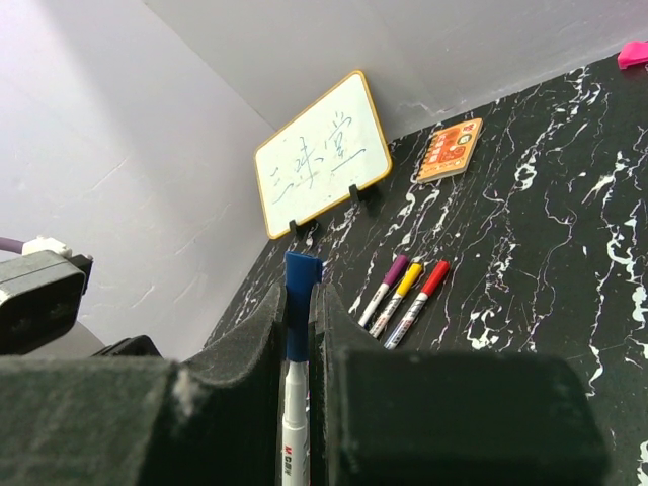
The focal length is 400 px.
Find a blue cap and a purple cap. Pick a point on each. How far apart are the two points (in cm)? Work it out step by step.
Blue cap: at (302, 267), depth: about 14.4 cm
Purple cap: at (401, 262), depth: about 48.8 cm
Gap across the image: about 10.3 cm
Depth gap = 48.8 - 14.4 = 34.4 cm
Straight-line distance = sqrt(gap across the image^2 + depth gap^2) = sqrt(10.3^2 + 34.4^2) = 35.9 cm
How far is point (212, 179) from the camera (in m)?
0.841
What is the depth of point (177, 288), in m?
0.786
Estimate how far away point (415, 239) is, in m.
0.511
